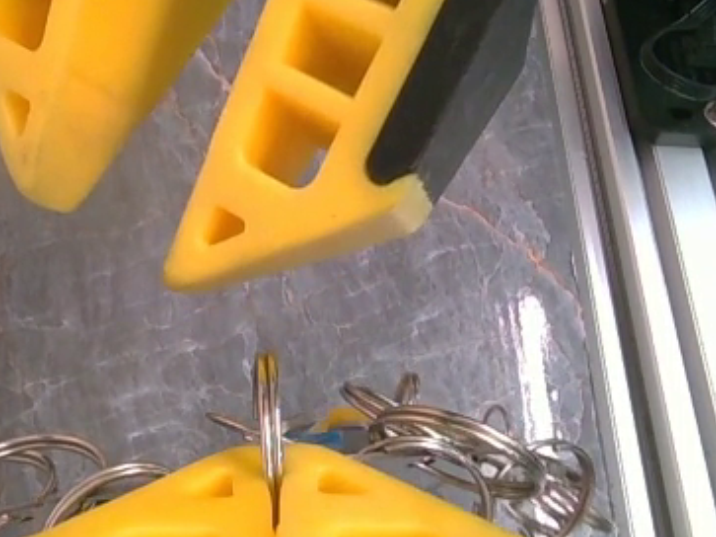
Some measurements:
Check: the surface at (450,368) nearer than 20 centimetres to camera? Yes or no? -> no
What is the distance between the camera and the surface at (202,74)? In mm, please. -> 328 millimetres
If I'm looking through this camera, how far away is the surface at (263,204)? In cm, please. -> 9.7 centimetres
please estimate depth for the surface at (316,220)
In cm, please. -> 9.5 centimetres
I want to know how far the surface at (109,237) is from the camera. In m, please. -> 0.290 metres
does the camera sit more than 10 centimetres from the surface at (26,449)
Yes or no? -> yes
